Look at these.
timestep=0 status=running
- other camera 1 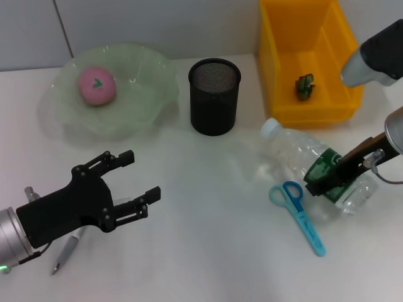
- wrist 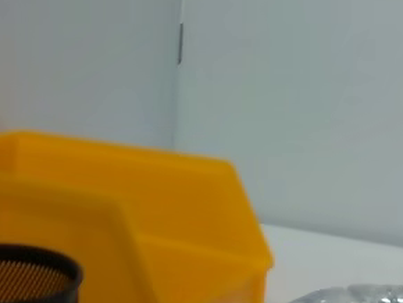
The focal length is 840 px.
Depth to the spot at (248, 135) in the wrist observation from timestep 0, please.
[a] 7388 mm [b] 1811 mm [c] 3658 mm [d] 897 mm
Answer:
d
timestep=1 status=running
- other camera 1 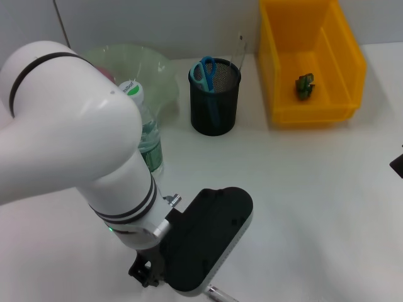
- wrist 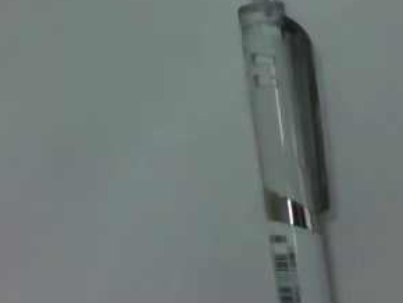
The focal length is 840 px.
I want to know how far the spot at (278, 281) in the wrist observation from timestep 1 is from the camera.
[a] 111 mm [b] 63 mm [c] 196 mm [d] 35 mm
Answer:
c
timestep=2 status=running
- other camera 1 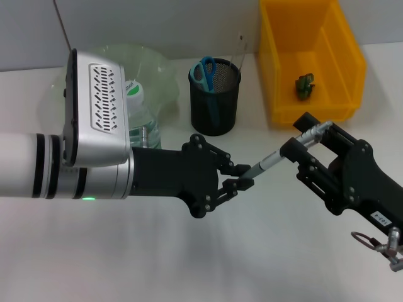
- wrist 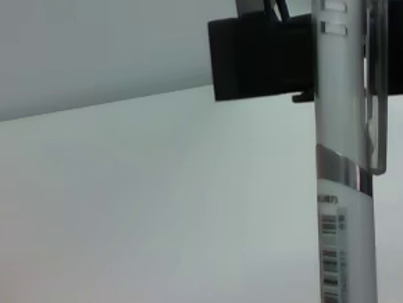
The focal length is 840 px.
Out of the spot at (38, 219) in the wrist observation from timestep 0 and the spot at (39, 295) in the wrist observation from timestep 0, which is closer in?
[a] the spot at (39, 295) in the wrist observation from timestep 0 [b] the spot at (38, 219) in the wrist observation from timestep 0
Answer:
a
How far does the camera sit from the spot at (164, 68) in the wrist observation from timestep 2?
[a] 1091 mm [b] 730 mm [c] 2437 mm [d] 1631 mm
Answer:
b
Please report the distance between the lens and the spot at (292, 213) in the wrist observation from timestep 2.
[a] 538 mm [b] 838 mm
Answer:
a
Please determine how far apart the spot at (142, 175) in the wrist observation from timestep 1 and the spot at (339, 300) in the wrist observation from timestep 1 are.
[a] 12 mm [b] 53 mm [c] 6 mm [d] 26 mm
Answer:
b
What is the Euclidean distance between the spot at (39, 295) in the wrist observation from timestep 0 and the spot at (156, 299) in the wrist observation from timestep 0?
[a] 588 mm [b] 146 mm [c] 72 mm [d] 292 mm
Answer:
c
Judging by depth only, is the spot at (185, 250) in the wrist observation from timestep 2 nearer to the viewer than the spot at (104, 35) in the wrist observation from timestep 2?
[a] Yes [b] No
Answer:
a
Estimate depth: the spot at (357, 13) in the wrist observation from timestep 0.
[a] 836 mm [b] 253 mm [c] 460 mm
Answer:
a
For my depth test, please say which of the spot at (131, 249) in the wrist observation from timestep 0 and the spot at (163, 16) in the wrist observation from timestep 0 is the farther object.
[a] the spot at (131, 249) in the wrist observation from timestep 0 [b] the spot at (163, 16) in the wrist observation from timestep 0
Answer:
b
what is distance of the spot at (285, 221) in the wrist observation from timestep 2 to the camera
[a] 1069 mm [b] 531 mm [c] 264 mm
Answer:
b
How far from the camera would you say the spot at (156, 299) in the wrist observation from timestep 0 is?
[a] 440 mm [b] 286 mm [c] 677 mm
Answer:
a
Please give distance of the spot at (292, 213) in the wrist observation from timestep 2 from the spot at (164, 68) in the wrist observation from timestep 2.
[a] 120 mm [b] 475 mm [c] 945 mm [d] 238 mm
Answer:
d
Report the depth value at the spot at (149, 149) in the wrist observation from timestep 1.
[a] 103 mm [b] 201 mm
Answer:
b
